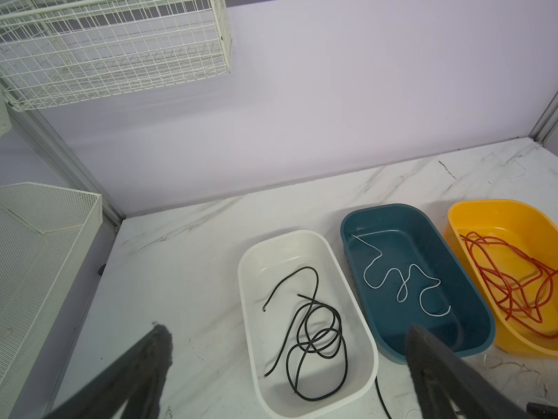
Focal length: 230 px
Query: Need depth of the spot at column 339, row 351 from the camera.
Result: Approximately 35.8 cm.
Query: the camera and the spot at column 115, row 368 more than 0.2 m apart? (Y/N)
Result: N
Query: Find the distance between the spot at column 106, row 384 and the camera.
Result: I'd say 6.9 cm.
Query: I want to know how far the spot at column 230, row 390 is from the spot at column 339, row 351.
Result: Best guess: 16.9 cm.
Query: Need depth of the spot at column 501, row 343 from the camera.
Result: It's about 31.5 cm away.
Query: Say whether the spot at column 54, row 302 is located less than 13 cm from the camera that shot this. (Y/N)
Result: N
